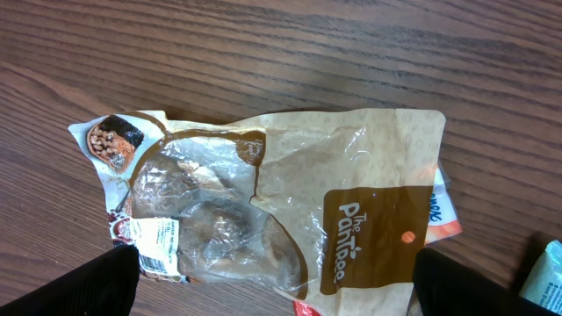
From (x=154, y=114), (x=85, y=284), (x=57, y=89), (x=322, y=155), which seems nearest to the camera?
(x=85, y=284)

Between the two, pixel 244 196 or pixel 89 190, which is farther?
pixel 89 190

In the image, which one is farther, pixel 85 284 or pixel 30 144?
pixel 30 144

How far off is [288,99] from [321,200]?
0.073 m

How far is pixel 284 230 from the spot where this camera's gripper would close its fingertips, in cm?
8.1

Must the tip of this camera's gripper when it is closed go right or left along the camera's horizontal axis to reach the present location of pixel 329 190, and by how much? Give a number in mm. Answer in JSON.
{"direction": "right", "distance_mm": 28}

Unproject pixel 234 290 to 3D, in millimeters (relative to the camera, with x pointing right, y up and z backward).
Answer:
(-36, -109, -232)

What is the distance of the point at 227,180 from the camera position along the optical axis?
19.1 cm

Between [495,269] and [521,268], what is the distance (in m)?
0.015

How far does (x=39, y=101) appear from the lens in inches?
8.88

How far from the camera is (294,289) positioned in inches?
6.91

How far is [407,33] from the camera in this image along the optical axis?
0.172 m

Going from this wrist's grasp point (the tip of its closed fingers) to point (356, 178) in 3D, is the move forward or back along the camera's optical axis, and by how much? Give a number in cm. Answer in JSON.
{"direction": "forward", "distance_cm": 6.1}

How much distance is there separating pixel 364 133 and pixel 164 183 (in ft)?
0.439

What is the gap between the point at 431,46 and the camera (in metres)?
0.171

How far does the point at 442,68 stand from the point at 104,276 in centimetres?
19.6

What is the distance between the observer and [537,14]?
0.159m

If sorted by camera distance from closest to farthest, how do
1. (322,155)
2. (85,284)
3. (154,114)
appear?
1. (85,284)
2. (322,155)
3. (154,114)

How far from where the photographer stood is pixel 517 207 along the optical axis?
0.182 meters

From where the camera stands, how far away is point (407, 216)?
167 mm

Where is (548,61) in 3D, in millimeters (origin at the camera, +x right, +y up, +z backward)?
(156, 55, -163)

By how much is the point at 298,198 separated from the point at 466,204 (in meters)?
0.115

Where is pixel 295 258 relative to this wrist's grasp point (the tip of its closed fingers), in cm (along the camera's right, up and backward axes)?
(1.1, -2.7, -7.9)

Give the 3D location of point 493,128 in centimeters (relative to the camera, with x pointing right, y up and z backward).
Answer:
(13.4, 1.7, -17.5)

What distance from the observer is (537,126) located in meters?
0.171

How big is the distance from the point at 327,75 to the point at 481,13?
94mm
